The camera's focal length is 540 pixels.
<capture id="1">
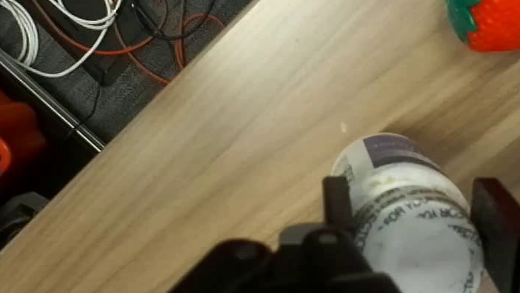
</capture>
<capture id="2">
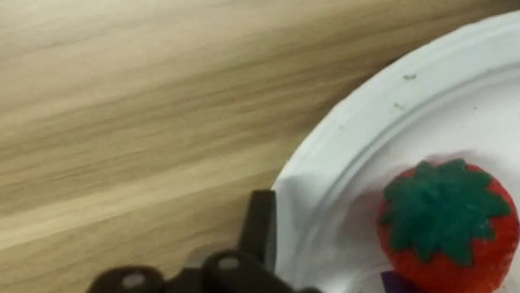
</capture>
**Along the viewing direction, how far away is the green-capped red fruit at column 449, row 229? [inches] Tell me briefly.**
6.3 inches from the camera.

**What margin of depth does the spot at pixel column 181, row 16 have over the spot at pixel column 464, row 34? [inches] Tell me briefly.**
Estimated 1.1 inches.

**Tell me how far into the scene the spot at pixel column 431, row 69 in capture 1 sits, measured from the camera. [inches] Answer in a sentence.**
The depth is 9.5 inches.

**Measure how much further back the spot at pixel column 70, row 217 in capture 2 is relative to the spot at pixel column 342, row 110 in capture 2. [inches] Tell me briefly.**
Approximately 1.8 inches.

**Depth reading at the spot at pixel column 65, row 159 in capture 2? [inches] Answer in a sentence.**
The depth is 8.0 inches.

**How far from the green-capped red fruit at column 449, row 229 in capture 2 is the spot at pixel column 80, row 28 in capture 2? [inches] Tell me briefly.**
About 5.4 inches.

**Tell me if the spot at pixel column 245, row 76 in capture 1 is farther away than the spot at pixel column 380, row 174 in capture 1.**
Yep.

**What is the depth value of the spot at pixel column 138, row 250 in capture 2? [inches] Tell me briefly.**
Somewhere near 8.4 inches.

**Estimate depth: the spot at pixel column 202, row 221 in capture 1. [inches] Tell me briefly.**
Maybe 11.5 inches.

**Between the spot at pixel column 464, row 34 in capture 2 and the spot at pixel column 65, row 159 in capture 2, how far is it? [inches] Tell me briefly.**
Straight line: 5.7 inches.

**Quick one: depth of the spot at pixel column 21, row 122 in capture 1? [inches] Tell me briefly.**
Close to 52.5 inches.

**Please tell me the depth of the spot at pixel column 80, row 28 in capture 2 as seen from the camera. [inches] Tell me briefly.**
Roughly 7.4 inches.

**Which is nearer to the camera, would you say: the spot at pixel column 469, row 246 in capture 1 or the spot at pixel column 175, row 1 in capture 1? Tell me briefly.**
The spot at pixel column 469, row 246 in capture 1.

